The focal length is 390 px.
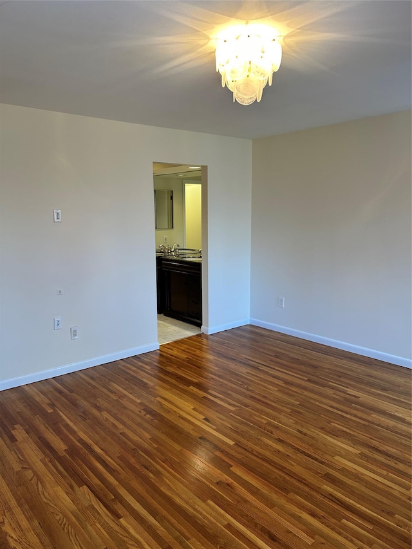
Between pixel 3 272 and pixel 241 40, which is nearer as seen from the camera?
pixel 241 40

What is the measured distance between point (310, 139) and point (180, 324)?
9.48 ft

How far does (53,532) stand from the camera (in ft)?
6.26

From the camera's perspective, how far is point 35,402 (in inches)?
125

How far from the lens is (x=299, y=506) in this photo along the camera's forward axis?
2.06 meters

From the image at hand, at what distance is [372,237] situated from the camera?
3.96 meters

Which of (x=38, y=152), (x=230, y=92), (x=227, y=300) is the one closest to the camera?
(x=230, y=92)

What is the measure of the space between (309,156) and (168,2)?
10.1 ft

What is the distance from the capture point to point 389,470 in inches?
92.3

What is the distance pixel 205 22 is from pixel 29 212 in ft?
7.48

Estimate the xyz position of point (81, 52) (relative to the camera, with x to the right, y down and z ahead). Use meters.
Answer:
(-0.68, -1.22, 2.14)

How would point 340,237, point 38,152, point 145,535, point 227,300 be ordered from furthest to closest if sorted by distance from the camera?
point 227,300 → point 340,237 → point 38,152 → point 145,535

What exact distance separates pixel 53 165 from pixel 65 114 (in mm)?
469

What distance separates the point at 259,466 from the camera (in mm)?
2381

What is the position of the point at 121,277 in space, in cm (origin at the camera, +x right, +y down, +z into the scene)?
(-88, 3, 405)

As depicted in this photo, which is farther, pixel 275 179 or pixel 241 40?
pixel 275 179

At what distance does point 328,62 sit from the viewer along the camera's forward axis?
7.63 ft

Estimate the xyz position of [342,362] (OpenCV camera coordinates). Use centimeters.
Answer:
(140, 90, 399)

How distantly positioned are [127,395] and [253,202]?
2995 mm

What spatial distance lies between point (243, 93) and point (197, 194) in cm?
482

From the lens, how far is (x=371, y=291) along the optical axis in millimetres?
4027

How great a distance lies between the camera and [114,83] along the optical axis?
8.79 ft
